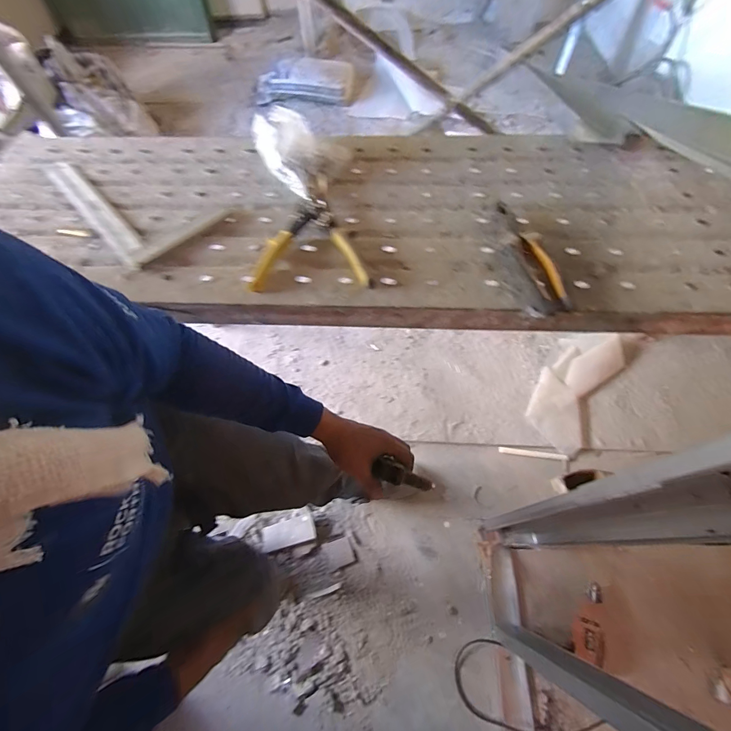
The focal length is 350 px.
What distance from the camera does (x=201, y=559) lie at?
0.556 metres

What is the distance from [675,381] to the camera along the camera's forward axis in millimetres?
1351

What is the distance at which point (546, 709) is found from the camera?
0.896 meters

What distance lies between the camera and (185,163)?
2.027 feet

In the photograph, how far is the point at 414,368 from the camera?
4.526ft

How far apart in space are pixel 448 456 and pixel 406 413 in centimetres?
21.0

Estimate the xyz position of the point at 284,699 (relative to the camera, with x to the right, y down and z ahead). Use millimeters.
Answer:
(-221, 913, 952)

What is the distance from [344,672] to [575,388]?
1.191m

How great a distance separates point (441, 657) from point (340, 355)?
1.014 m

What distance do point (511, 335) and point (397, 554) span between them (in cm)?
94.0

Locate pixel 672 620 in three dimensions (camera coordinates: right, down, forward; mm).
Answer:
(892, 739, 1010)

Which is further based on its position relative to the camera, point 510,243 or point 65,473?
point 510,243

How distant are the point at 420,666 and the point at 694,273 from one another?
1121 mm

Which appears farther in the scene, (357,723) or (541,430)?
(541,430)

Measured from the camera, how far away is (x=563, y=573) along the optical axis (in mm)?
1011

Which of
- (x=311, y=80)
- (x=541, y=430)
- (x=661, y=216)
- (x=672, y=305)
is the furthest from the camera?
(x=311, y=80)

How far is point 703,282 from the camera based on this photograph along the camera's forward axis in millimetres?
464

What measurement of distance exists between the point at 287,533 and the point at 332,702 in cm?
44.2

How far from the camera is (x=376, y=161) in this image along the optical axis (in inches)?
24.15

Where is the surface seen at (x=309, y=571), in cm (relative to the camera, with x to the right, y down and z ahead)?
(-17.4, 63.5, 107.4)

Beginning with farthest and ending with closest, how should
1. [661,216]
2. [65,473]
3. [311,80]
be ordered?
[311,80] > [661,216] > [65,473]

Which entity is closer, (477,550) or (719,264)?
(719,264)

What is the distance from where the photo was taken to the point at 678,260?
48.4 centimetres
